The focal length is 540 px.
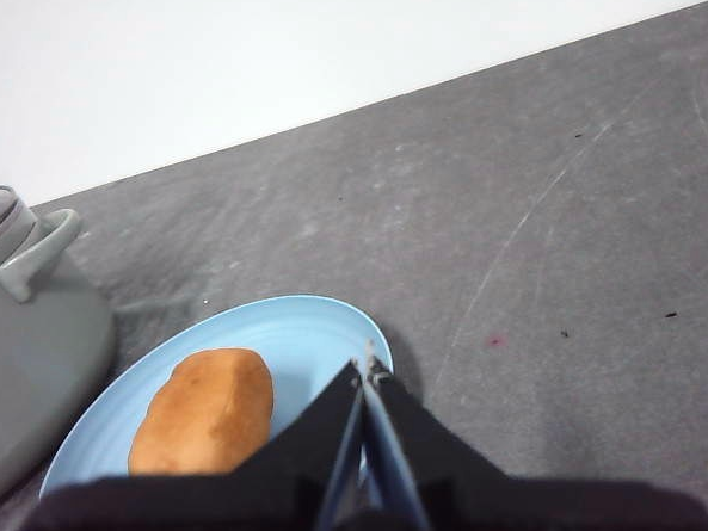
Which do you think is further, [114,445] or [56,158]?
[56,158]

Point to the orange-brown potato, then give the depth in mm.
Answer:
(203, 413), 253 mm

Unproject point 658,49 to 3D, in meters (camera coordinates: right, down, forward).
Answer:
(0.321, -0.229, 0.565)

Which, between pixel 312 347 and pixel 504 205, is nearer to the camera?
pixel 312 347

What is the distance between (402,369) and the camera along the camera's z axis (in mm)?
308

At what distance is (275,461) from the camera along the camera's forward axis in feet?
0.27

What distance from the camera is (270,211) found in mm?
565

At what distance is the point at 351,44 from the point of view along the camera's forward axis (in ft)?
2.38

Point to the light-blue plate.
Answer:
(295, 338)

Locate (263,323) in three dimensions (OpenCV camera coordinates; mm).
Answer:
(-62, 40, 369)

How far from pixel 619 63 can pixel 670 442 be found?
0.48 m

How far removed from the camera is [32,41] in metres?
0.77

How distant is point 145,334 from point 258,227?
156mm

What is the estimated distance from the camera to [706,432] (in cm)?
21.8

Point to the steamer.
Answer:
[26, 340]

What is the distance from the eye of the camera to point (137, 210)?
715 mm

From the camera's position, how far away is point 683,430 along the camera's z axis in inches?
8.75

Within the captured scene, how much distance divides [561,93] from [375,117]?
0.786ft

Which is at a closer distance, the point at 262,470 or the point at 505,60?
the point at 262,470

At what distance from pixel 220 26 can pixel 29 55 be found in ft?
0.95
